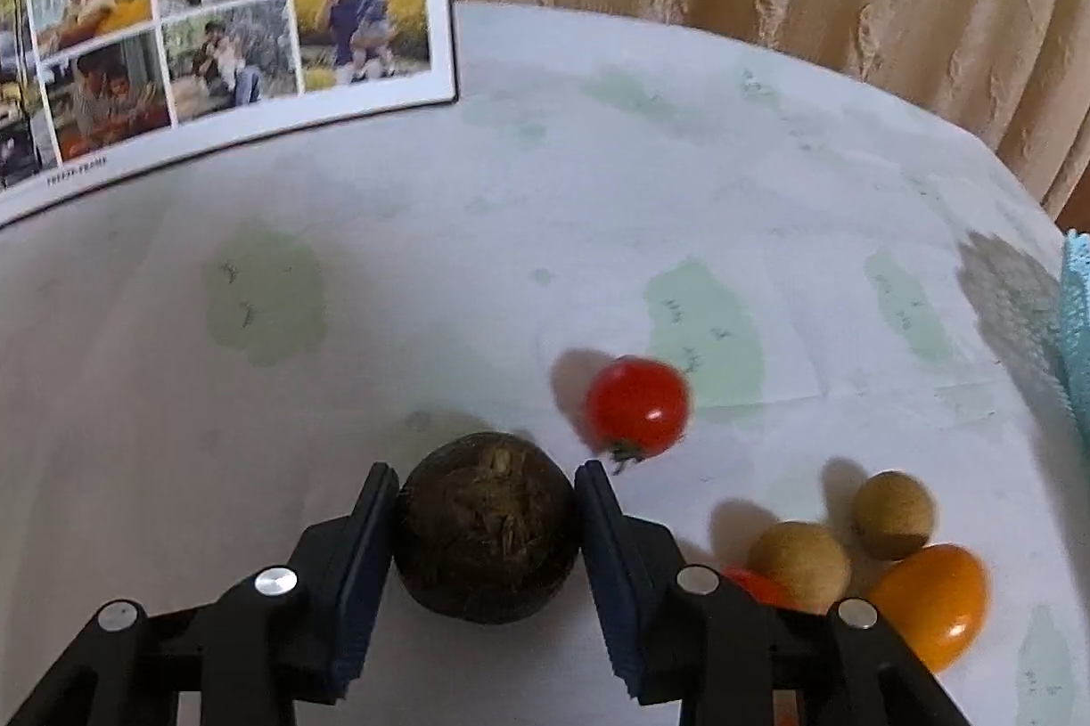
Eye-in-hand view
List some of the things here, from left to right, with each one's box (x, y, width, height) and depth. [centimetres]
red cherry tomato: [585, 356, 106, 110]; 13.6 cm
orange cherry tomato: [721, 567, 72, 41]; 10.3 cm
light brown round ball: [746, 521, 105, 93]; 10.9 cm
light brown round ball: [852, 471, 85, 90]; 12.0 cm

